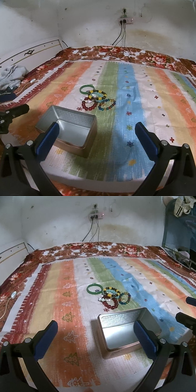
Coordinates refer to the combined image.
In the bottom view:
**At what distance from the camera does the striped cloth at (64, 301) appear?
A. 20.2 cm B. 33.9 cm C. 12.0 cm**
B. 33.9 cm

**Depth of the open metal tin at (102, 332) from the viewer?
A. 37.7 cm B. 11.9 cm C. 25.7 cm D. 17.5 cm**
D. 17.5 cm

**Please identify which of pixel (153, 299) and the wall socket at (95, 215) is nearest the camera.
A. pixel (153, 299) B. the wall socket at (95, 215)**
A. pixel (153, 299)

